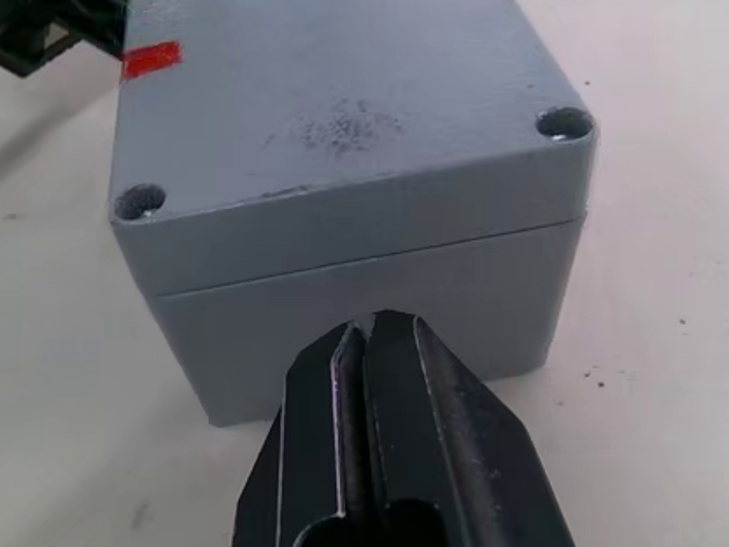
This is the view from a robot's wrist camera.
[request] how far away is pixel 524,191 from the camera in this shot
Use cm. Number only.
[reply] 10
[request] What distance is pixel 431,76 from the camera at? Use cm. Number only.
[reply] 10
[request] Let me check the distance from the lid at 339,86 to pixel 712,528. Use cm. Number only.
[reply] 9
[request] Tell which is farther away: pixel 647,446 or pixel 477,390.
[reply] pixel 647,446
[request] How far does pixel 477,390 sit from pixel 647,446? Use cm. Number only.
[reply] 6
